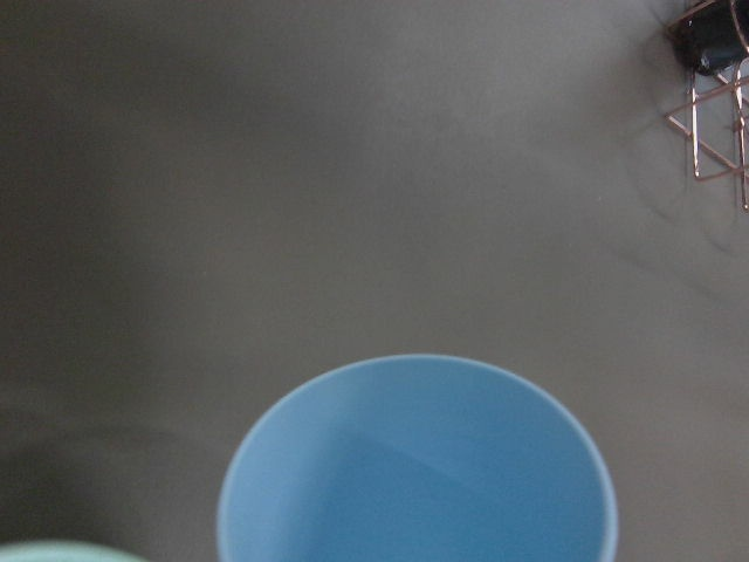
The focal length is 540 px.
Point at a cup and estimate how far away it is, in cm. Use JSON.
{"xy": [414, 467], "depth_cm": 15.7}
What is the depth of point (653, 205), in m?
0.431
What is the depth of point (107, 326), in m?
0.210
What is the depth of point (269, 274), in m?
0.249
